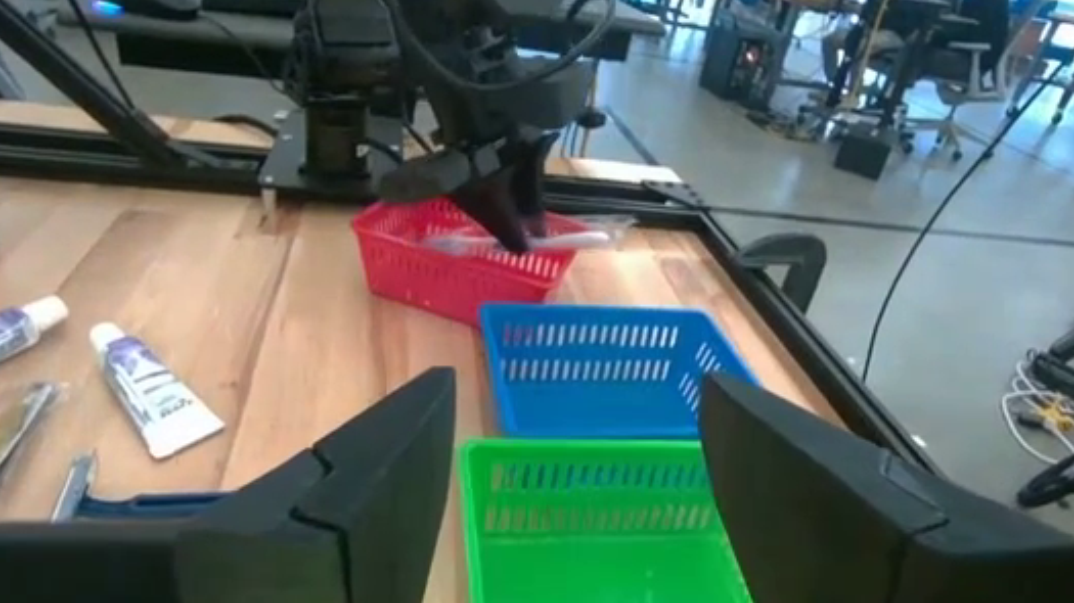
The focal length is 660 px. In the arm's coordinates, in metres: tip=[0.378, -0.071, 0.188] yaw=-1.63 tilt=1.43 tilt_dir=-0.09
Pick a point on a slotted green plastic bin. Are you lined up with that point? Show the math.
Slotted green plastic bin: at (600, 559)
Going straight down, the gripper lands: below the image
Gap right in the image ≈ 0.058 m
Gap up in the image ≈ 0.128 m
Image right, in the arm's axes = (cos(yaw), sin(yaw)) = (cos(-1.63), sin(-1.63)) = (-0.059, -0.998)
Image up, in the arm's axes = (-sin(yaw), cos(yaw)) = (0.998, -0.059)
Move = gap right × image right + gap up × image up = 0.058 × (-0.059, -0.998) + 0.128 × (0.998, -0.059) = (0.124, -0.065) m
New position = tip + move = (0.378, -0.071) + (0.124, -0.065) = (0.502, -0.136) m
Length of the move = √(0.124² + (-0.065)²) = 0.140 m
Lined up (within 0.02 m)? 0.140 ≥ 0.02, so no
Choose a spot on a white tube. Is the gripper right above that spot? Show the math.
White tube: at (176, 422)
Going straight down, the gripper lands: below the image
Gap right in the image ≈ -0.165 m
Gap up in the image ≈ 0.182 m
Image right, in the arm's axes = (cos(yaw), sin(yaw)) = (cos(-1.63), sin(-1.63)) = (-0.059, -0.998)
Image up, in the arm's axes = (-sin(yaw), cos(yaw)) = (0.998, -0.059)
Move = gap right × image right + gap up × image up = -0.165 × (-0.059, -0.998) + 0.182 × (0.998, -0.059) = (0.191, 0.154) m
New position = tip + move = (0.378, -0.071) + (0.191, 0.154) = (0.569, 0.083) m
Length of the move = √(0.191² + 0.154²) = 0.245 m
Lined up (within 0.02 m)? 0.245 ≥ 0.02, so no
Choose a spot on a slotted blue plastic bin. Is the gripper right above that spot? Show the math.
Slotted blue plastic bin: at (600, 368)
Going straight down, the gripper lands: below the image
Gap right in the image ≈ 0.069 m
Gap up in the image ≈ 0.268 m
Image right, in the arm's axes = (cos(yaw), sin(yaw)) = (cos(-1.63), sin(-1.63)) = (-0.059, -0.998)
Image up, in the arm's axes = (-sin(yaw), cos(yaw)) = (0.998, -0.059)
Move = gap right × image right + gap up × image up = 0.069 × (-0.059, -0.998) + 0.268 × (0.998, -0.059) = (0.263, -0.085) m
New position = tip + move = (0.378, -0.071) + (0.263, -0.085) = (0.641, -0.156) m
Length of the move = √(0.263² + (-0.085)²) = 0.276 m
Lined up (within 0.02 m)? 0.276 ≥ 0.02, so no
